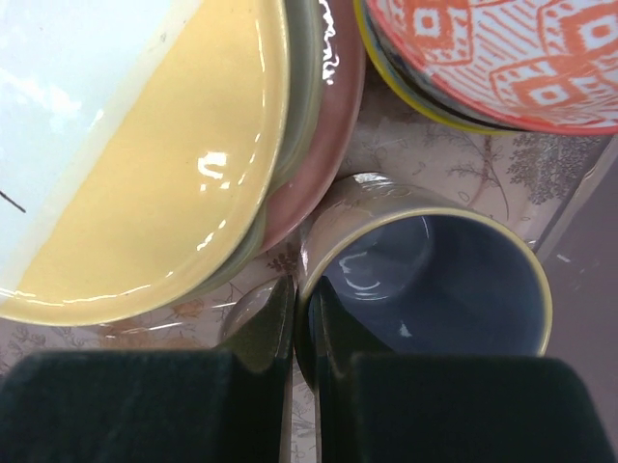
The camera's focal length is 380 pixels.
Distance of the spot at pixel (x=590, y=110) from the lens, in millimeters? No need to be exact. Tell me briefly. It's roughly 102 mm from the lens.
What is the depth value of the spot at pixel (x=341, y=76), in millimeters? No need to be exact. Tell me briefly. The depth is 160 mm.
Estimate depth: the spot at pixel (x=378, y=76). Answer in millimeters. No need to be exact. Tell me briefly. I'd say 211 mm.
